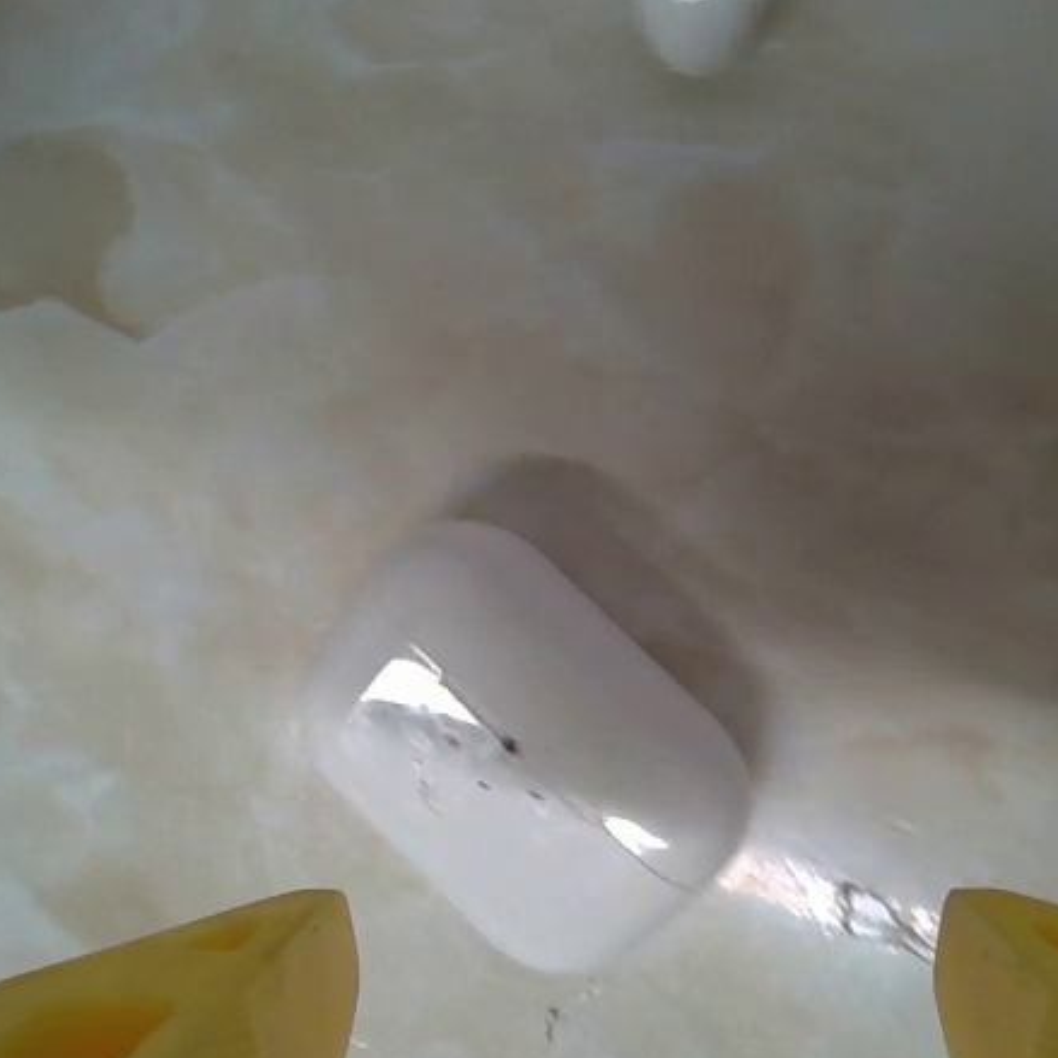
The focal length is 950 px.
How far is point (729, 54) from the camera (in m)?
0.108
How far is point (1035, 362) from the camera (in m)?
0.113
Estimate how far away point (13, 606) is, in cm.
15.7
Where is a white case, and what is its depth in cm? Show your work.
Pixel: (531, 750)
Edges: (363, 590), (680, 907)
Span in pixels = √((680 − 363)² + (907 − 590)²) = 448 px
Physical span ≈ 5.7 cm
Distance from the camera = focal length × physical span ÷ span in pixels = 950 × 5.7 ÷ 448 = 12.1 cm
